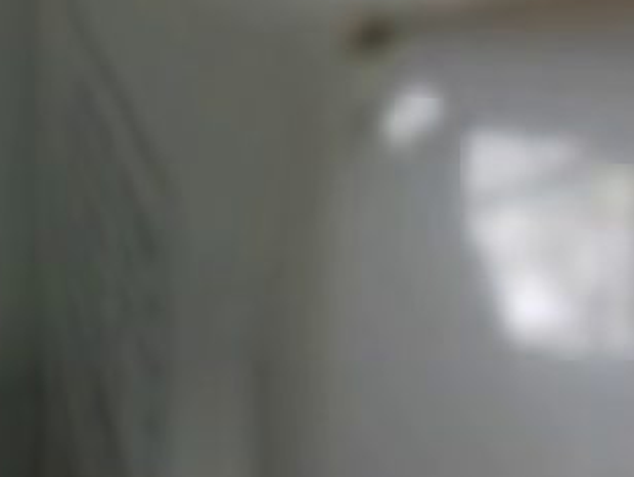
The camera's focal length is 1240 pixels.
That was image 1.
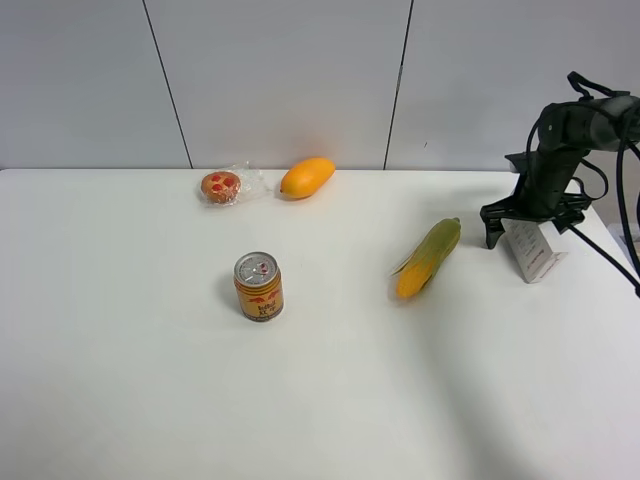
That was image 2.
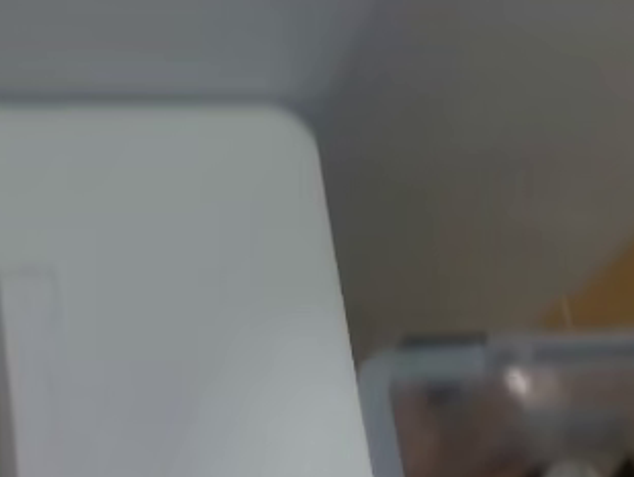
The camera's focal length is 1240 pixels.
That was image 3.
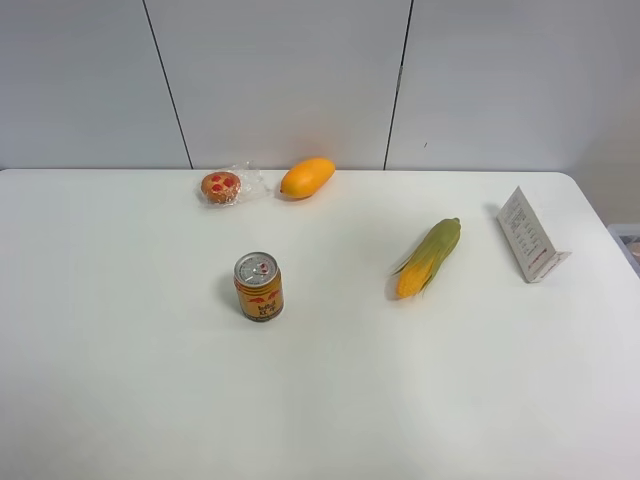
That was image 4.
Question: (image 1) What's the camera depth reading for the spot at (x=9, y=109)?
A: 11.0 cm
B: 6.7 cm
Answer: A

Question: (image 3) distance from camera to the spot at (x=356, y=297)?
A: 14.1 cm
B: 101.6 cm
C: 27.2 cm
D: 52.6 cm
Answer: B

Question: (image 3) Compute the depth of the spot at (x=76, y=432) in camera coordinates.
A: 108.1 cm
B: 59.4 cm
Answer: B

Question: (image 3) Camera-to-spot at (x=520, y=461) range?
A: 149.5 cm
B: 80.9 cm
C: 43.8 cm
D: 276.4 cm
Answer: B

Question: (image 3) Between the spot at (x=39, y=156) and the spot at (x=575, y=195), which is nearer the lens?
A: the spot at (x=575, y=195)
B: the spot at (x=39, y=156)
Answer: B

